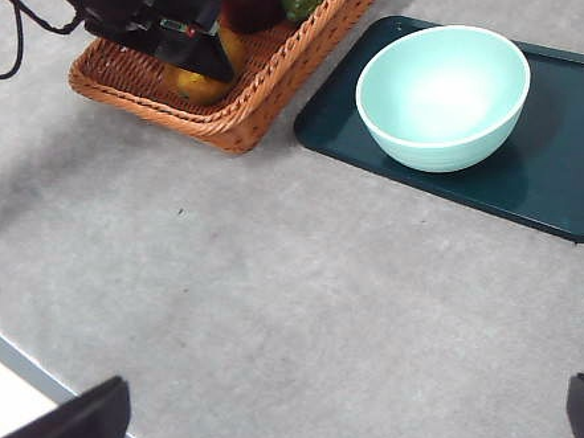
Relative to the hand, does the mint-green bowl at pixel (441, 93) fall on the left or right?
right

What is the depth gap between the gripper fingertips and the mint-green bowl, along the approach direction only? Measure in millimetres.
roughly 377 millimeters

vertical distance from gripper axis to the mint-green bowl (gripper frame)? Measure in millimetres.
up 18 millimeters

